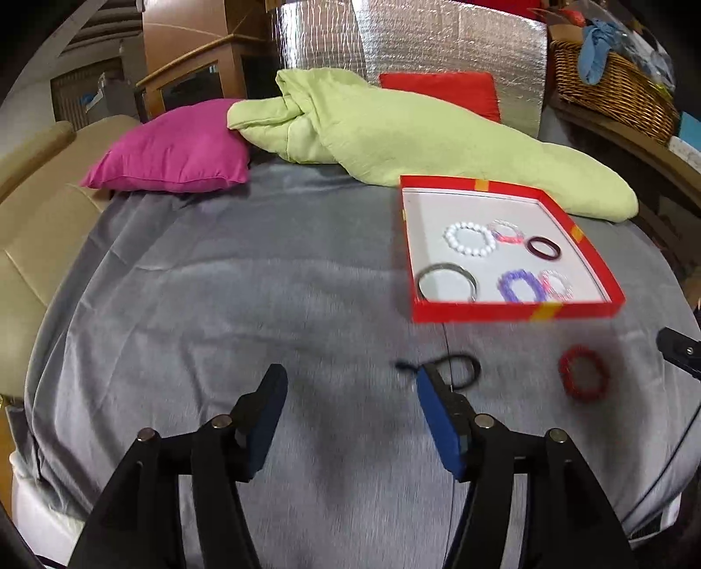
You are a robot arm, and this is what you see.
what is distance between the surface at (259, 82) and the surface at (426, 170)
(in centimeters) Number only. 79.7
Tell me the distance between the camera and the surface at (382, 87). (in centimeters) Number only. 72.3
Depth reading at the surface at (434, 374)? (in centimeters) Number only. 10.7
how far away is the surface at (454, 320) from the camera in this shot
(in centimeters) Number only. 23.0
